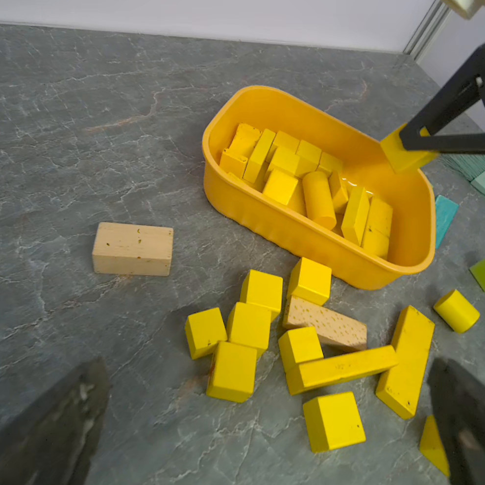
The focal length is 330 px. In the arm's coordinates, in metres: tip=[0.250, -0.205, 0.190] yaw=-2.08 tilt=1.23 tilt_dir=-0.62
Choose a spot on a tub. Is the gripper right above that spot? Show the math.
Tub: at (293, 230)
Spot straight below the gripper: (178, 458)
Gap right in the picture ≈ 0.072 m
Gap up in the picture ≈ 0.155 m
Picture right, in the arm's axes = (cos(yaw), sin(yaw)) = (cos(-2.08), sin(-2.08)) = (-0.487, -0.873)
Picture up, in the arm's axes = (-sin(yaw), cos(yaw)) = (0.873, -0.487)
Move = gap right * picture right + gap up * picture up = 0.072 * (-0.487, -0.873) + 0.155 * (0.873, -0.487) = (0.100, -0.138) m
New position = tip + move = (0.250, -0.205) + (0.100, -0.138) = (0.350, -0.343) m
Length of the move = sqrt(0.100^2 + (-0.138)^2) = 0.170 m
Lined up (within 0.02 m)? 0.170 >= 0.02, so no
